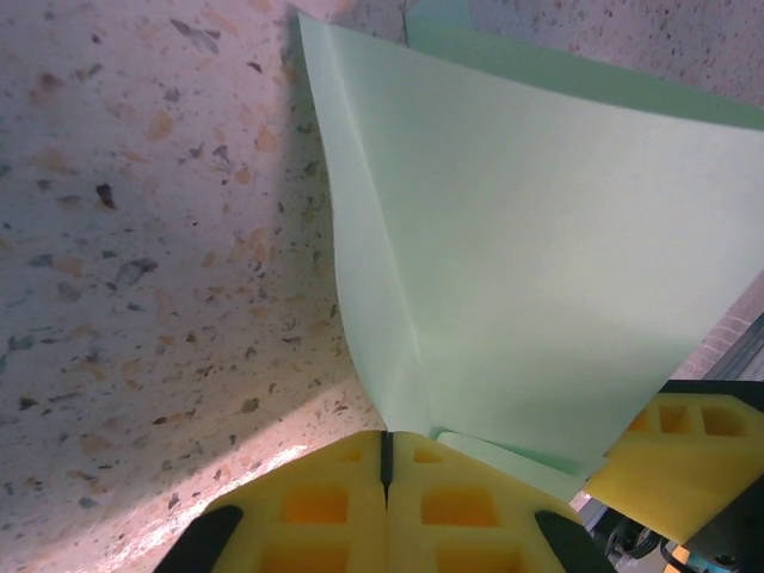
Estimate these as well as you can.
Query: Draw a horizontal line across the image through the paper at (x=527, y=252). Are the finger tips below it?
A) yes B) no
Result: A) yes
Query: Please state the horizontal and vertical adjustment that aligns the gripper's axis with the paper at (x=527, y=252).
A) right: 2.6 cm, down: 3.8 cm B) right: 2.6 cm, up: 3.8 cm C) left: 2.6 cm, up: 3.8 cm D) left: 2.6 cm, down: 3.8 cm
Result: B) right: 2.6 cm, up: 3.8 cm
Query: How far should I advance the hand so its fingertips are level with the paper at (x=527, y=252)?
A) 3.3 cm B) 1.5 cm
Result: B) 1.5 cm
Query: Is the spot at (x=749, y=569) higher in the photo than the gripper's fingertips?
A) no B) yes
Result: A) no
